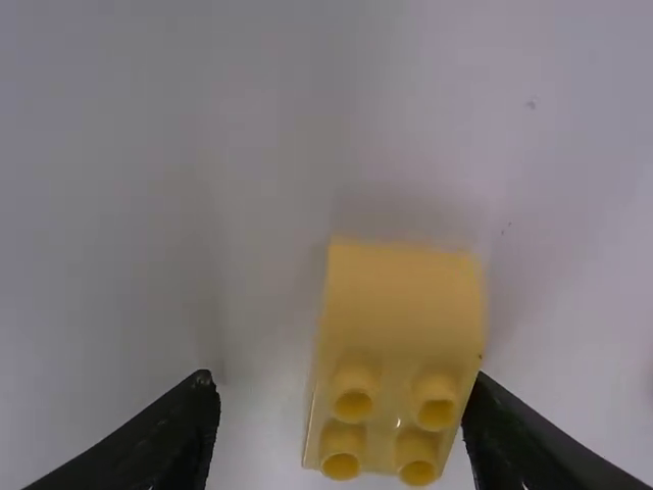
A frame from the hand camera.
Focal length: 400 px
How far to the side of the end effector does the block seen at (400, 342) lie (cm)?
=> Something like 1.1 cm to the right.
